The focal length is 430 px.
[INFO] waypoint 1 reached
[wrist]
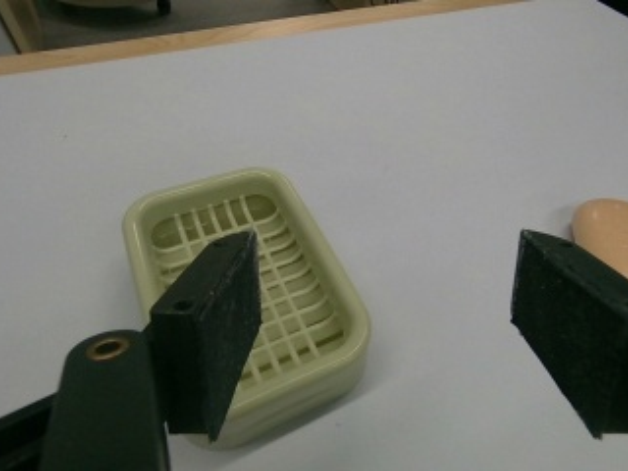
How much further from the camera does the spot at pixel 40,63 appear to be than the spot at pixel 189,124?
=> by 0.047 m
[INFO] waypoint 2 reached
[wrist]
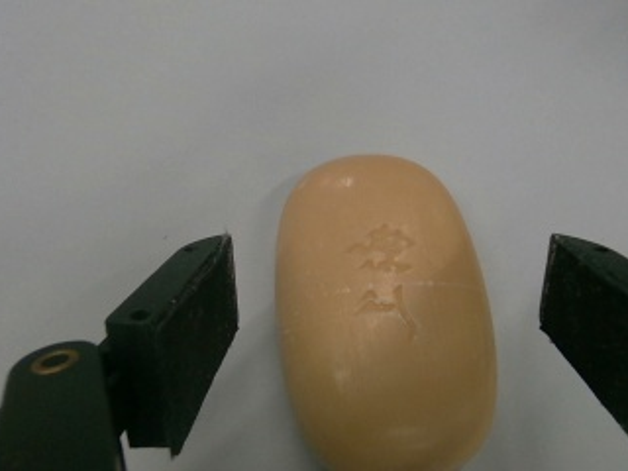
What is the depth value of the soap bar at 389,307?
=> Close to 0.102 m.
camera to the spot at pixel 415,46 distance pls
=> Somewhere near 0.178 m.
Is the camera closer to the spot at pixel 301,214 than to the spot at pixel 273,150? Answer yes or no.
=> Yes.
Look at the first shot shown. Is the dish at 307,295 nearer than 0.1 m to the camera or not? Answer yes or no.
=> No.
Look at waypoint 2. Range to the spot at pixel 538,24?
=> The spot at pixel 538,24 sits about 0.183 m away.
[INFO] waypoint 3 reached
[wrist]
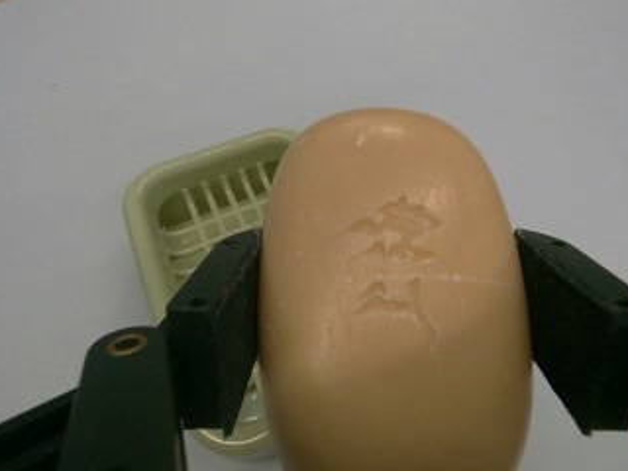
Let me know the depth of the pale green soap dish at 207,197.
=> Somewhere near 0.194 m.
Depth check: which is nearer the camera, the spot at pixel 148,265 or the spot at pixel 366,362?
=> The spot at pixel 366,362 is closest.
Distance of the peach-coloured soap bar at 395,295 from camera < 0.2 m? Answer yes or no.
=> Yes.
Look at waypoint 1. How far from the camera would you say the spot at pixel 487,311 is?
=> 0.218 m from the camera.
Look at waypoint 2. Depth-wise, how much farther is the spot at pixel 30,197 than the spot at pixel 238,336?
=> Roughly 0.022 m.
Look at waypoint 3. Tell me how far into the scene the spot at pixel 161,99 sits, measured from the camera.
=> About 0.246 m.
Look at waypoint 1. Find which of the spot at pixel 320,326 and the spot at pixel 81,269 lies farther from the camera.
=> The spot at pixel 81,269, by depth.
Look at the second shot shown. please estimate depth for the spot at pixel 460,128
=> Estimated at 0.159 m.
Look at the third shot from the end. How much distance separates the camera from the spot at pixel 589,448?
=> It's 0.176 m away.
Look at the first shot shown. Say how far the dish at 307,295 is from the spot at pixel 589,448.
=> Looks like 0.141 m.
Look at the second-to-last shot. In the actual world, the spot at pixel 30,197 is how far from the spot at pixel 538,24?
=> About 0.215 m apart.
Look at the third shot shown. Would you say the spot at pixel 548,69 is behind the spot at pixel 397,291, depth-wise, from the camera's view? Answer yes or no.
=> Yes.
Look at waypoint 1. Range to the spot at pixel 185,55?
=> The camera is 0.365 m from the spot at pixel 185,55.
